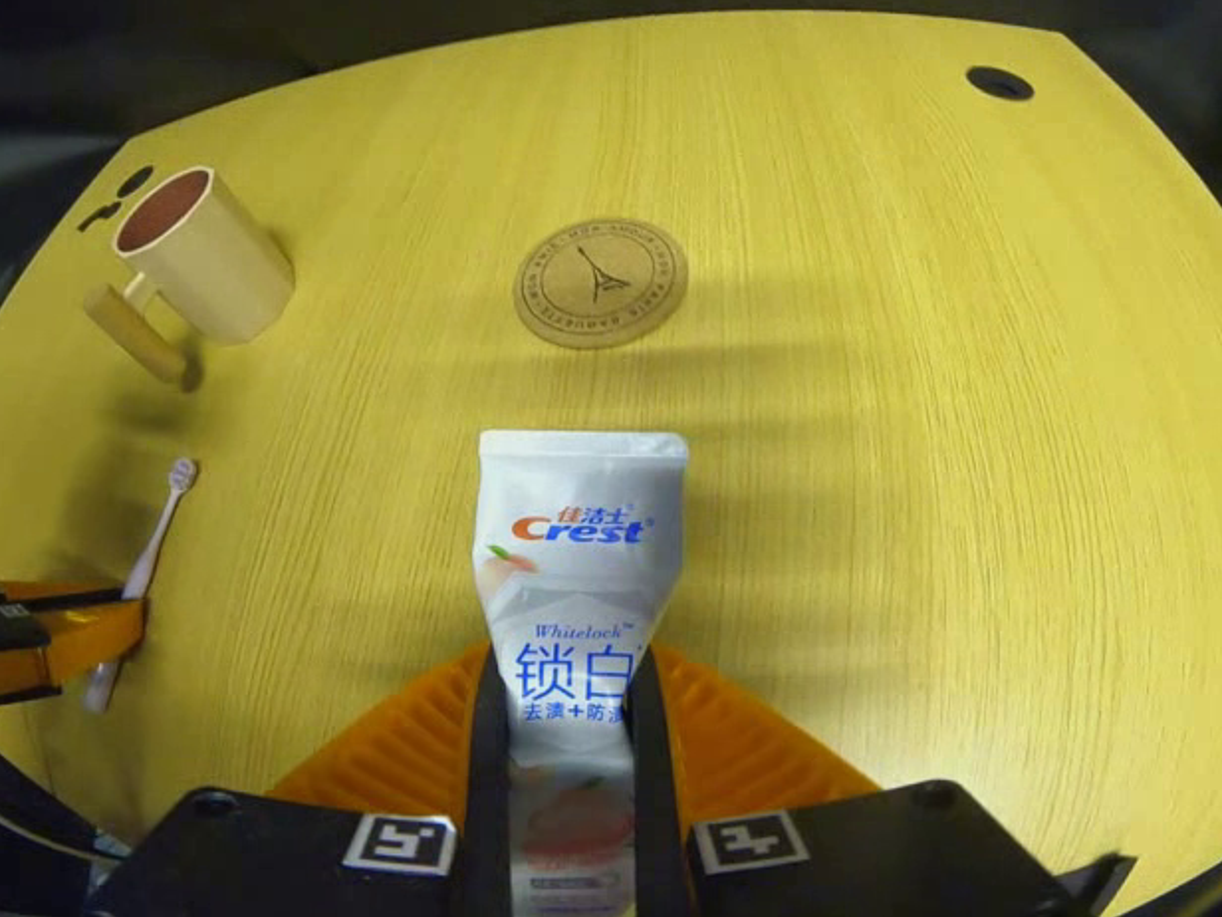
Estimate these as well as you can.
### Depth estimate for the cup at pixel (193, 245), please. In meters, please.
The cup at pixel (193, 245) sits about 0.311 m away.

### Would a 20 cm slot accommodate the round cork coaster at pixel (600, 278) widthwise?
Yep

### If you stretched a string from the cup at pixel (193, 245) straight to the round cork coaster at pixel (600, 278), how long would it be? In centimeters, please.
Around 23.4 cm, point to point.

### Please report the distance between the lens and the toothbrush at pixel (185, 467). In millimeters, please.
332 mm.

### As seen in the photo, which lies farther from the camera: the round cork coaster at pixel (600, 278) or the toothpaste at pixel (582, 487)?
Farther: the round cork coaster

